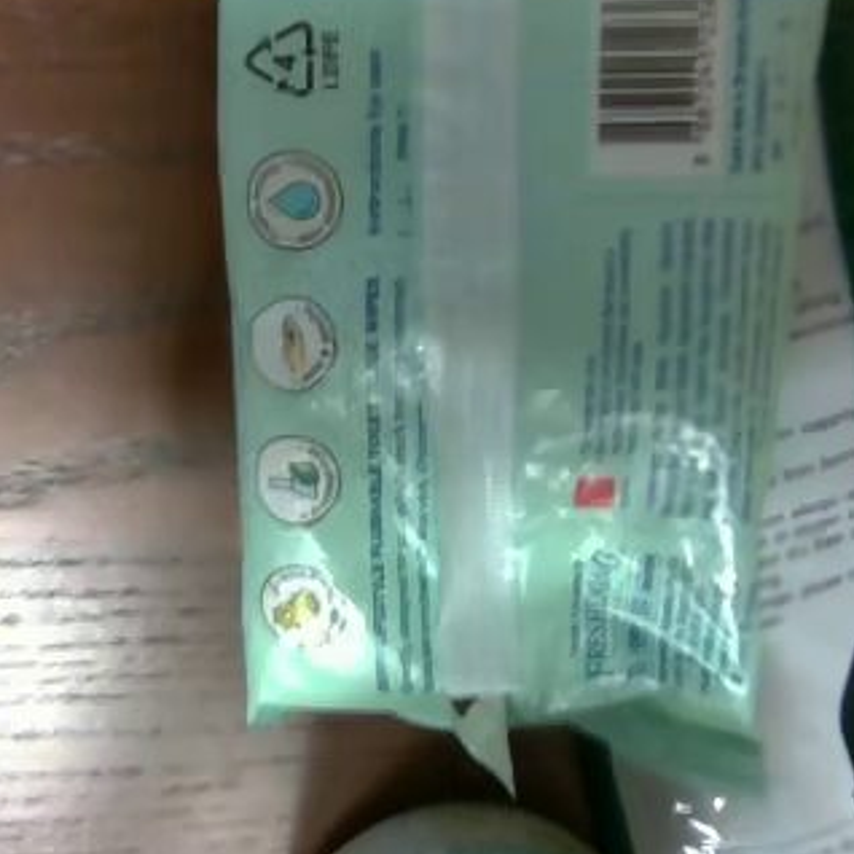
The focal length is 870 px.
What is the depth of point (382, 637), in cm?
12.1
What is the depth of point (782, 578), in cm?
13.8
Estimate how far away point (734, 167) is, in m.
0.11
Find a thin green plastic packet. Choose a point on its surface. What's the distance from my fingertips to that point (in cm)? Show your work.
Where the fingertips would meet: pixel (387, 716), depth ≈ 9.5 cm
Thin green plastic packet: pixel (514, 87), depth ≈ 10.6 cm
Forward = object depth − fingertip depth = 10.6 − 9.5 = 1.1 cm
Right of the fingertips ≈ 1.5 cm
Down from the fingertips ≈ -7.2 cm
Straight-line distance = √(forward² + right² + down²) = √(1.1² + 1.5² + (-7.2)²) = 7.4 cm
